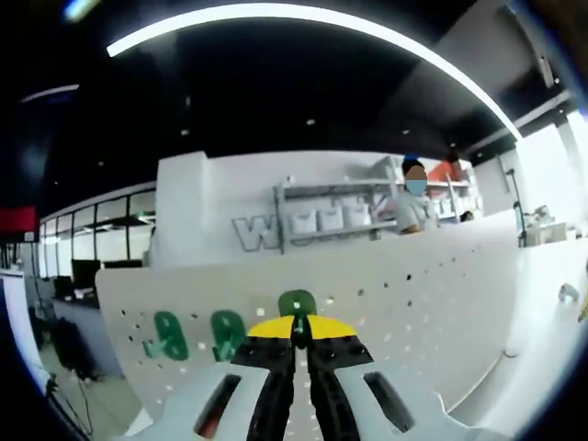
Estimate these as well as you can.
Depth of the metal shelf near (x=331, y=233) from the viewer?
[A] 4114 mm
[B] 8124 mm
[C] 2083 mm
C
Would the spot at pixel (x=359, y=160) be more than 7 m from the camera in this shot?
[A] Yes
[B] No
B
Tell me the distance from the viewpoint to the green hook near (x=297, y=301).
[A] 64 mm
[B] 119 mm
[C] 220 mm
B
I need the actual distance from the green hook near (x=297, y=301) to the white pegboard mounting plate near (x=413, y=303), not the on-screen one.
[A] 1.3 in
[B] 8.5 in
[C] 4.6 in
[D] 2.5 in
C
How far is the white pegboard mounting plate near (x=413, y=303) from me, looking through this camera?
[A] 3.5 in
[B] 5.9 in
B
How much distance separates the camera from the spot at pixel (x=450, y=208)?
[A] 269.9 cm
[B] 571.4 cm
A
